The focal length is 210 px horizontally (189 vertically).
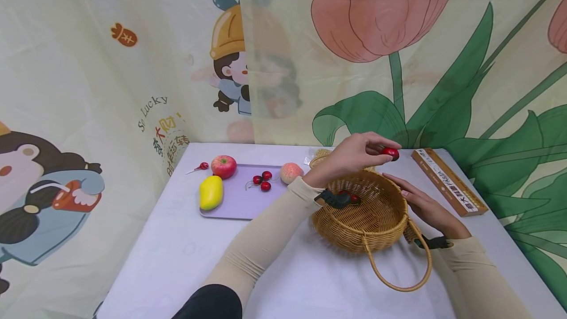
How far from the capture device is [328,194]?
0.394 metres

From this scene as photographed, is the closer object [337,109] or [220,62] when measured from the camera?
[220,62]

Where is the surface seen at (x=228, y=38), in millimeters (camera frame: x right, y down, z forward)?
(-140, -344, 536)

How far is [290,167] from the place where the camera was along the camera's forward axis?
637 mm

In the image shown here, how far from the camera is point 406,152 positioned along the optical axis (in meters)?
0.775

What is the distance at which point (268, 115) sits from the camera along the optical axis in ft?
2.334

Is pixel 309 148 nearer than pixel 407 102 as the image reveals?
No

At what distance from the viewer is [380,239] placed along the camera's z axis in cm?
43.8

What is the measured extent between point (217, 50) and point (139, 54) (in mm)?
229

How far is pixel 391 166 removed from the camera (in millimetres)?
736

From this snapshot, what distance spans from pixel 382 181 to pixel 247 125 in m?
0.485

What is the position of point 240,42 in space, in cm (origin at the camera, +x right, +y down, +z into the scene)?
(-11.1, -33.8, 54.6)

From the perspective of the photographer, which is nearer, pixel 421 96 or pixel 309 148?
pixel 421 96

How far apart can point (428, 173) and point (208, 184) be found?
716 mm

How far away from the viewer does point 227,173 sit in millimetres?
657

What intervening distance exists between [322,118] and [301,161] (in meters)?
0.177

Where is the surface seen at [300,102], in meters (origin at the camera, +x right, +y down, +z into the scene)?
(0.053, -0.202, 0.666)

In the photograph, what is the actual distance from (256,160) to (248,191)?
13.1 centimetres

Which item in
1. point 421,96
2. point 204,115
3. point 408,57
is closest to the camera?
point 408,57

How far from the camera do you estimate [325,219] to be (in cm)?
47.1

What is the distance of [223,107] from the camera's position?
2.293ft

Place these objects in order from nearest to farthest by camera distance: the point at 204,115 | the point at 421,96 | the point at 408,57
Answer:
the point at 408,57 < the point at 421,96 < the point at 204,115

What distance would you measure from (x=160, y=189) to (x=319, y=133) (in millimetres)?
569
